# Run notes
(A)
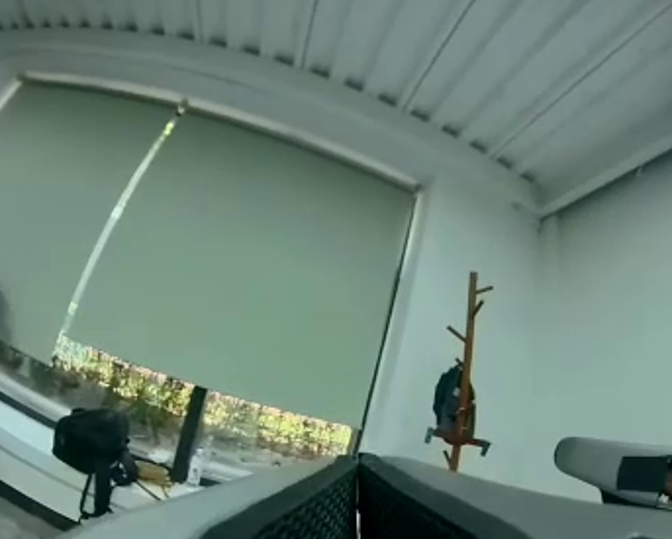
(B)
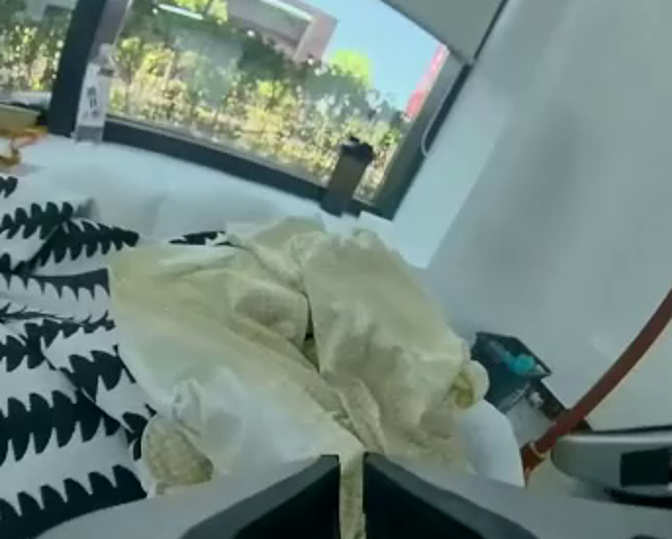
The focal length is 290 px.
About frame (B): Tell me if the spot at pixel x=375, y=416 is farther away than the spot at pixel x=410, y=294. nope
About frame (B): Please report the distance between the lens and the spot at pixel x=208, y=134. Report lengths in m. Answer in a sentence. The camera sees the spot at pixel x=208, y=134 at a depth of 0.72 metres.
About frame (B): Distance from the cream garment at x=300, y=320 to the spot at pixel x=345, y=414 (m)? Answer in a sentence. The segment joining the spot at pixel x=345, y=414 and the cream garment at x=300, y=320 has a length of 0.08 metres.
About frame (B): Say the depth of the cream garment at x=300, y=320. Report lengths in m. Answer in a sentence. As far as I can tell, the cream garment at x=300, y=320 is 0.23 metres from the camera.
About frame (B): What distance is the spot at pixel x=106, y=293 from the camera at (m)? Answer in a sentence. In camera coordinates, the spot at pixel x=106, y=293 has a depth of 0.24 metres.
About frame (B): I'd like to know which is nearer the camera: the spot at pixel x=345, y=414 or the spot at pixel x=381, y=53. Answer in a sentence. Of the spot at pixel x=345, y=414 and the spot at pixel x=381, y=53, nearest the camera position is the spot at pixel x=345, y=414.
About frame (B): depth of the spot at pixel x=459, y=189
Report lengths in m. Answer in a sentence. The spot at pixel x=459, y=189 appears at a camera distance of 0.67 metres.
